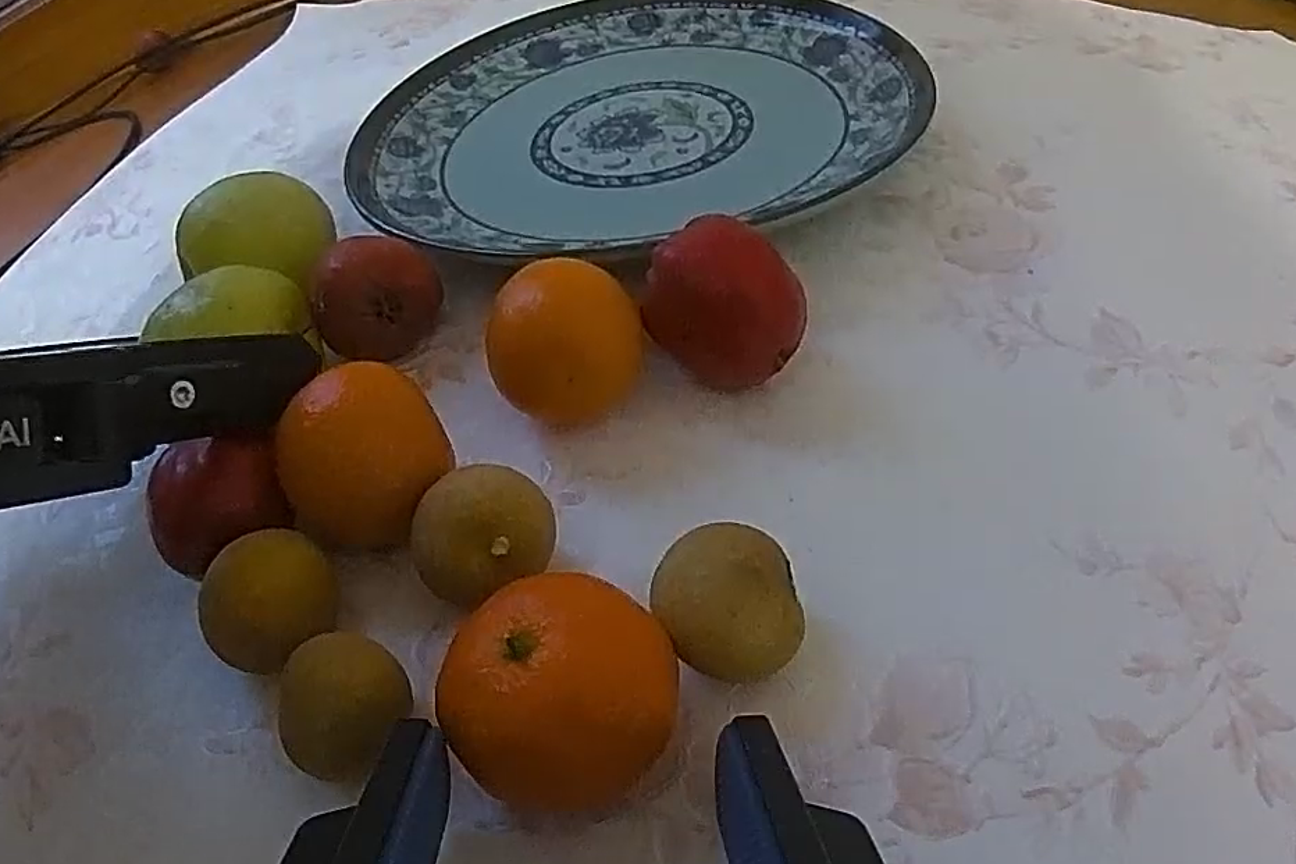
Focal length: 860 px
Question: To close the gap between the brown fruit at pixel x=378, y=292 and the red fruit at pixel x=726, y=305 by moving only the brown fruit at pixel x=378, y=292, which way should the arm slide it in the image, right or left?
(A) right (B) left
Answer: (A)

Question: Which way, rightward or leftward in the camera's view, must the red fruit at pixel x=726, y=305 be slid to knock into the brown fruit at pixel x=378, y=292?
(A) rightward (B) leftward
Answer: (B)

